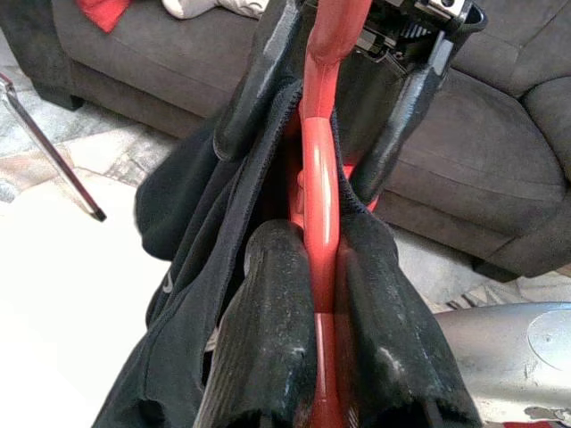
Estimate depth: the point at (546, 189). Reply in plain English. Its depth is about 92.4 centimetres.
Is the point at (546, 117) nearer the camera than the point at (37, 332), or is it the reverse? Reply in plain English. Pretty sure it's the point at (37, 332).
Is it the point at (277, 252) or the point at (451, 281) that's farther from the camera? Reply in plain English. That would be the point at (451, 281).
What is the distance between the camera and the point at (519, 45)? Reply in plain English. Estimated at 111.7 centimetres.
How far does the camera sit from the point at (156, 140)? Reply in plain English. Looks like 115.8 centimetres.
